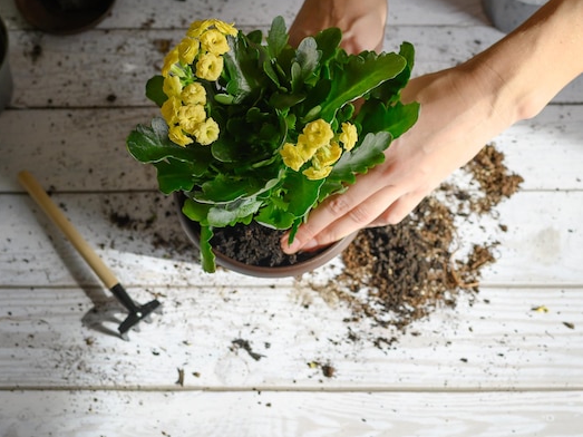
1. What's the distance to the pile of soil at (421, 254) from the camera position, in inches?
37.4 inches
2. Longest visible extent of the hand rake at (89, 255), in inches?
7.0 inches
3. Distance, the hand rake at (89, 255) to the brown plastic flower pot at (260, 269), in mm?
180 millimeters
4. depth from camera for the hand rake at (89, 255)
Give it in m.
0.941 meters
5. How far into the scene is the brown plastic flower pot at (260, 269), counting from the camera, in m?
0.848 meters
